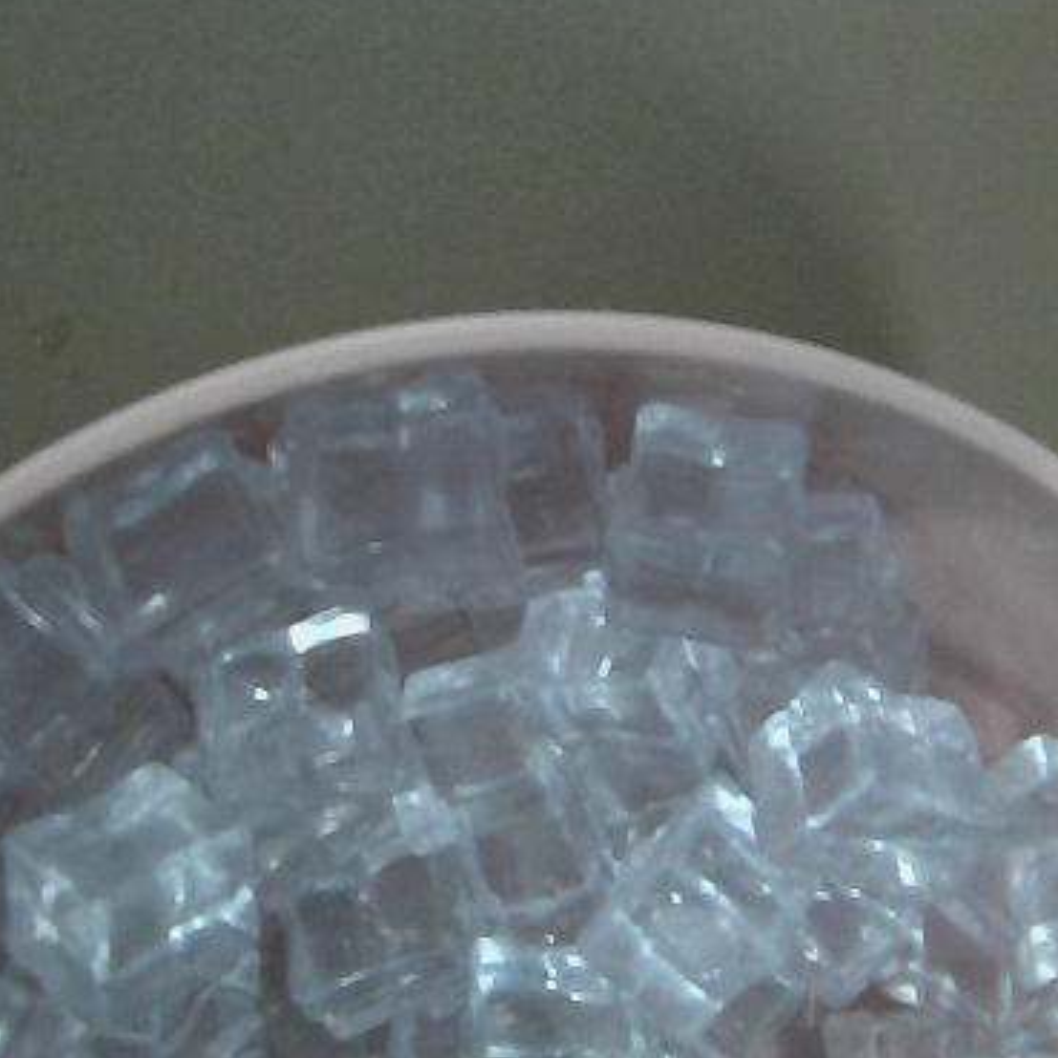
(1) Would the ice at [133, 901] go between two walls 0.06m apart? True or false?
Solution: true
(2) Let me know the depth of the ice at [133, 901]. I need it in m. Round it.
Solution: Estimated at 0.17m.
